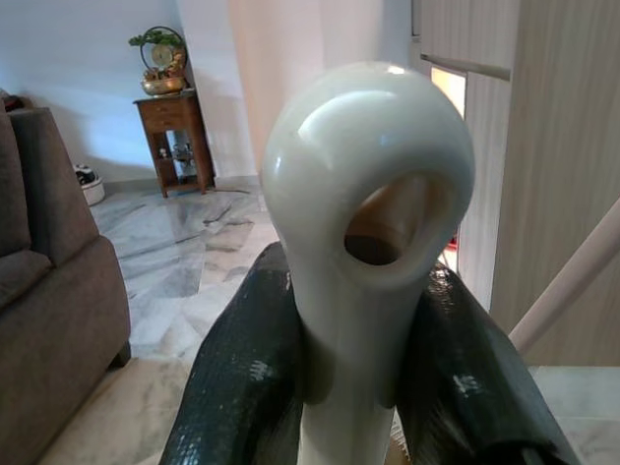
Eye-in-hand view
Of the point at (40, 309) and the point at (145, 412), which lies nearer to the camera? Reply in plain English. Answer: From the camera's viewpoint, the closer of the point at (40, 309) and the point at (145, 412) is the point at (40, 309).
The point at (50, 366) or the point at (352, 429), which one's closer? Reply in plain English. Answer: When the point at (352, 429) and the point at (50, 366) are compared by distance to the camera, the closer is the point at (352, 429).
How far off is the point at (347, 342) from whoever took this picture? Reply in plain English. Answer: From the viewpoint of this photo, the point at (347, 342) is 6.5 centimetres away.
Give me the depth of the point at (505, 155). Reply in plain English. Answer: Measured from the camera, the point at (505, 155) is 89.4 centimetres away.
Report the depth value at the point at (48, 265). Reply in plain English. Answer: The point at (48, 265) lies at roughly 99.4 centimetres from the camera.
